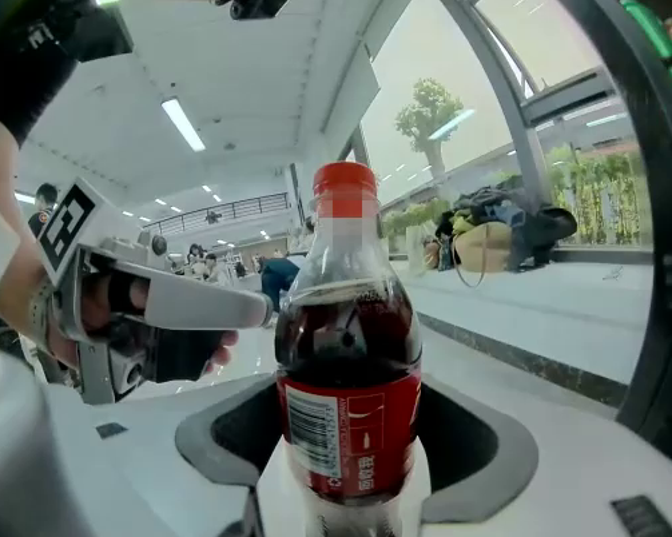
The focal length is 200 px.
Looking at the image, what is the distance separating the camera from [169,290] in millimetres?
98

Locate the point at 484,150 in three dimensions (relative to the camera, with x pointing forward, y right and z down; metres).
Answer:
(0.816, 0.767, -0.631)

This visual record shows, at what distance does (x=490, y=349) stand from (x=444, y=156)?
1.159 m

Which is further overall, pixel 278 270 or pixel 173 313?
pixel 278 270

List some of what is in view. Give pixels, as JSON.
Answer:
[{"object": "bottle", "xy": [350, 376]}]

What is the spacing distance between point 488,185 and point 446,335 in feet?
2.815

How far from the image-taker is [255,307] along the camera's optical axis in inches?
5.09

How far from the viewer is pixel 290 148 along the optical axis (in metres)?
3.683

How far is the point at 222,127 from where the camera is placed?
251.7cm

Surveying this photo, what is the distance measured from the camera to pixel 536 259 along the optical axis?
1.885ft

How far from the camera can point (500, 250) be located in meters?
0.637

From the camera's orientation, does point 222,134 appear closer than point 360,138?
No

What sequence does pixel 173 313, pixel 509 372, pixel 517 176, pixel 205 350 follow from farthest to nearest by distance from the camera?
1. pixel 517 176
2. pixel 509 372
3. pixel 205 350
4. pixel 173 313

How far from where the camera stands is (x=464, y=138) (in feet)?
3.001

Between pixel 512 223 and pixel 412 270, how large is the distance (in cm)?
61.9

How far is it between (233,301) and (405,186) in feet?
5.696

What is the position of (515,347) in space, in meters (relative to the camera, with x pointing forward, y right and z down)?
(0.582, 0.692, 0.308)

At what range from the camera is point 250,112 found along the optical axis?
7.918 feet
